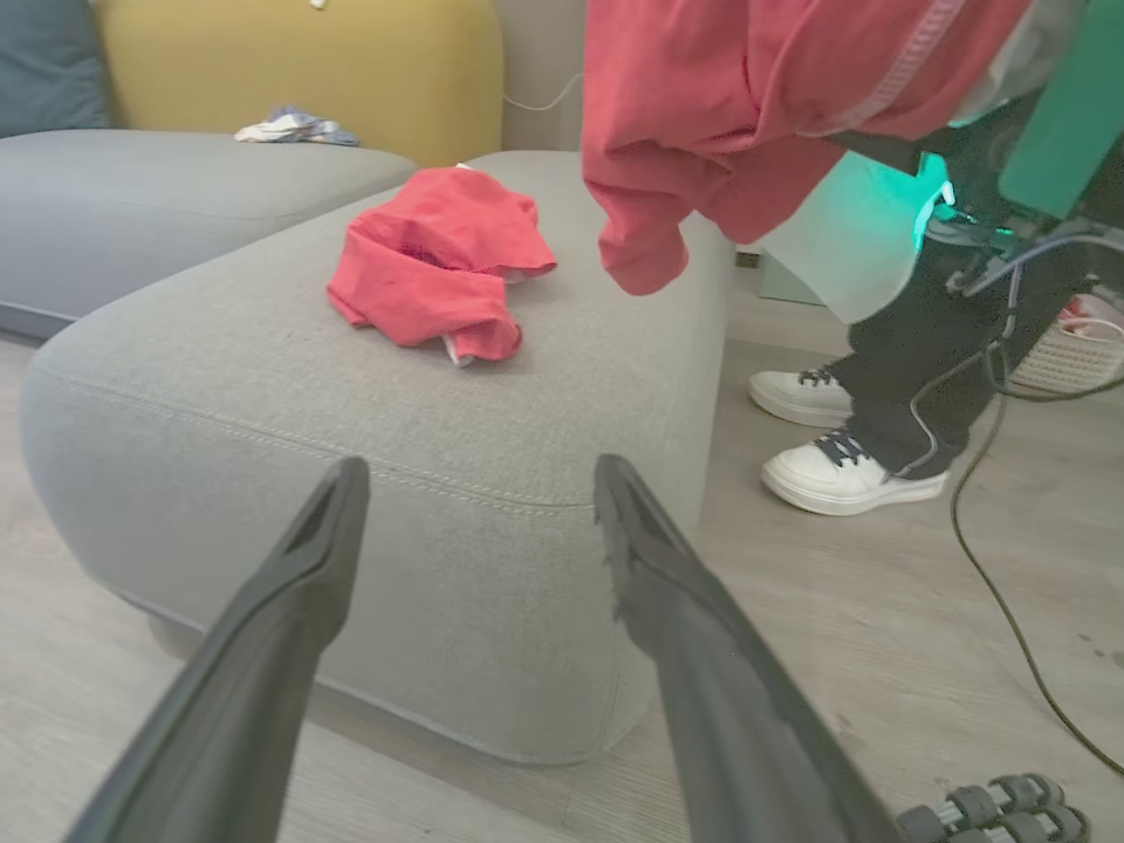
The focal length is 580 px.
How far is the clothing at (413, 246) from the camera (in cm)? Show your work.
Real span ~ 12.3 cm
Endpoints: (354, 220), (505, 286)
Span in the image = sqrt((505 - 354)**2 + (286 - 220)**2) = 165 px
Depth = focal length * real span / span in the image = 580 * 12.3 / 165 = 43.2 cm
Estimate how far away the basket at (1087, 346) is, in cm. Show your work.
Real span ~ 19.7 cm
Endpoints: (1051, 391), (1117, 309)
Span in the image = sqrt((1117 - 1051)**2 + (391 - 309)**2) = 105 px
Depth = focal length * real span / span in the image = 580 * 19.7 / 105 = 108.8 cm
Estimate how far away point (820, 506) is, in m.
0.822
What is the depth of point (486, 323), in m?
0.391
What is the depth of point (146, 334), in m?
0.454
